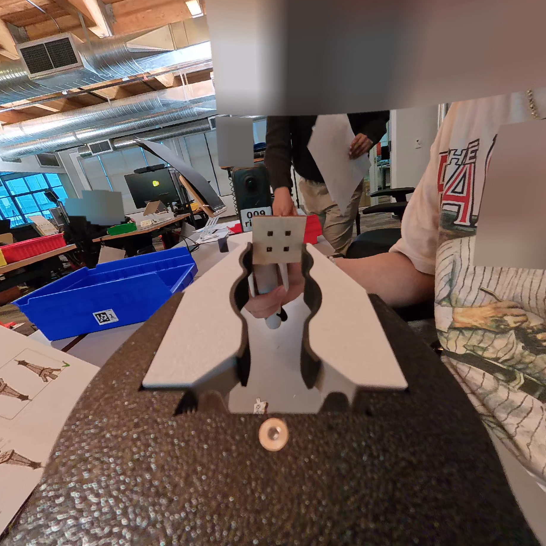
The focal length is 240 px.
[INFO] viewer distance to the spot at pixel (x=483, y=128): 262 mm
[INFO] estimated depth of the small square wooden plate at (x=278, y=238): 147 mm
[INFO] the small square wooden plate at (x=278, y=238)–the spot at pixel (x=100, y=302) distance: 485 mm
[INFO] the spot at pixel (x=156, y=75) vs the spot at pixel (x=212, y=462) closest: The spot at pixel (x=212, y=462)
